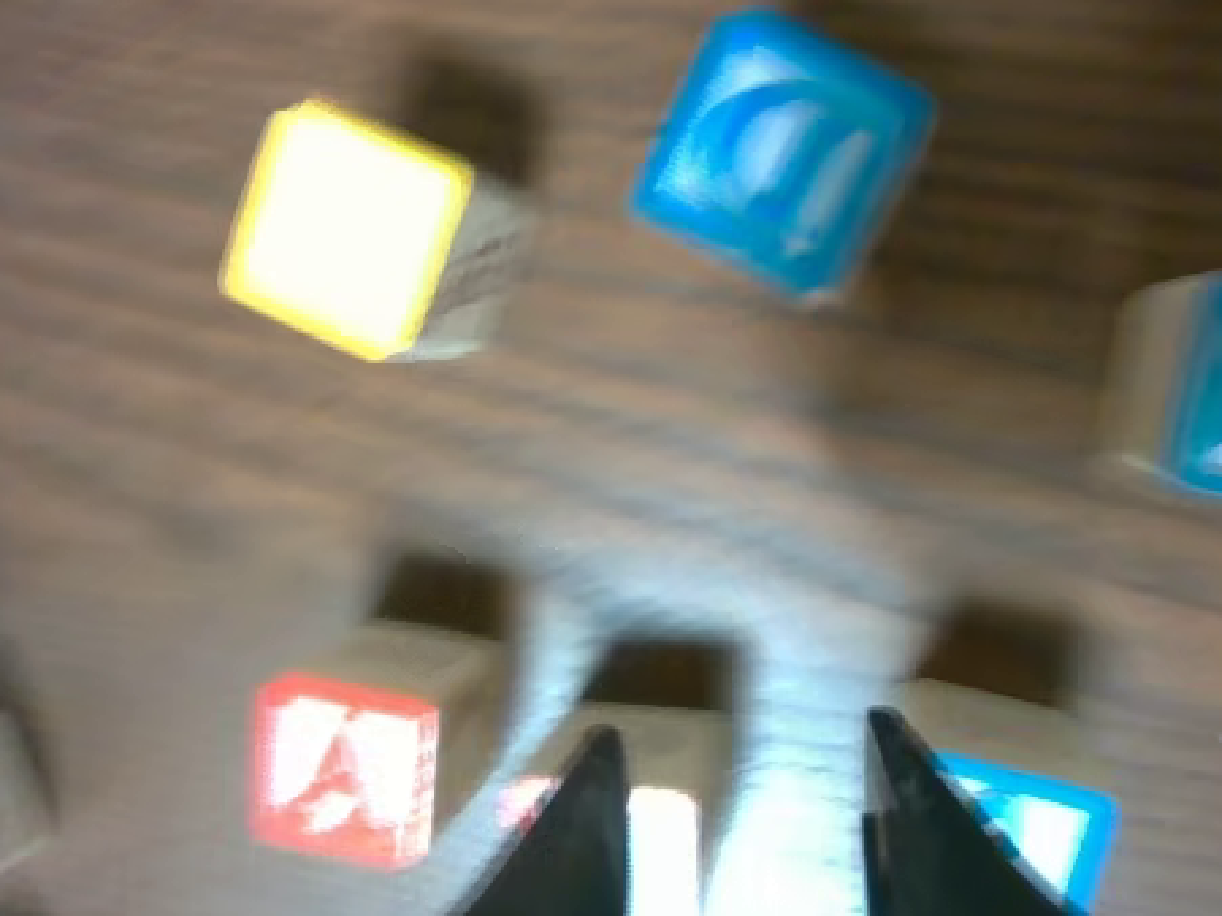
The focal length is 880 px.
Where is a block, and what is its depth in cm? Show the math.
Pixel: (795, 134)
Opposite edges: (730, 261), (839, 43)
Apparent span = sqrt((839 - 730)^2 + (261 - 43)^2) = 244 px
Real span: about 3.2 cm
Depth = focal length * real span / apparent span = 880 * 3.2 / 244 = 11.5 cm
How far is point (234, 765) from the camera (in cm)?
18.3
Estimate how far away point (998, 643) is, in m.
0.155
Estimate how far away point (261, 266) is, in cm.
13.4
